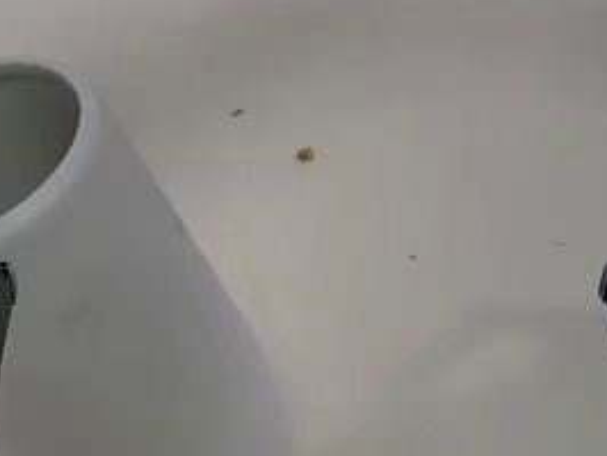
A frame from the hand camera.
Input: Which of the two, the spot at column 432, row 217 or the spot at column 128, row 194, is further from the camera?
Output: spot at column 432, row 217
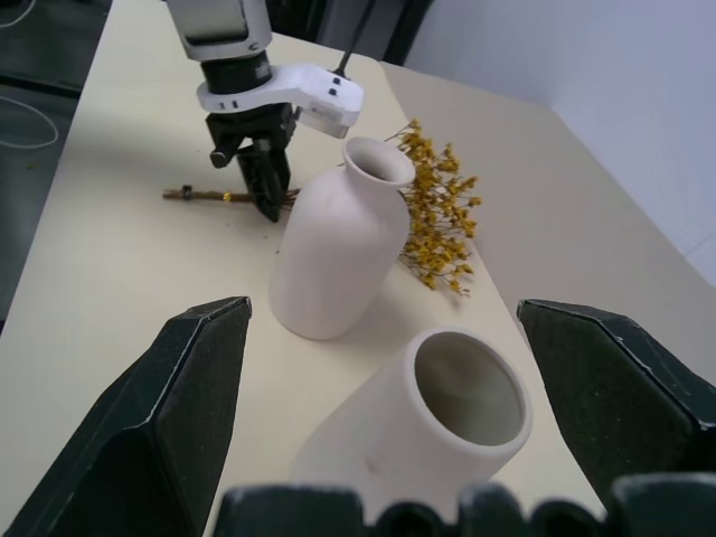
Input: Which of the two, the spot at column 266, row 35 or the spot at column 640, row 444, is further from the camera?
Output: spot at column 266, row 35
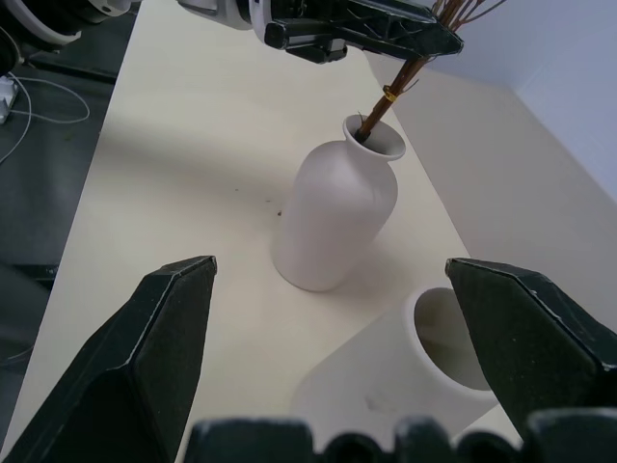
Input: Which of the two, the spot at column 291, row 219 or the spot at column 106, row 118, is further from the camera?
Output: spot at column 106, row 118
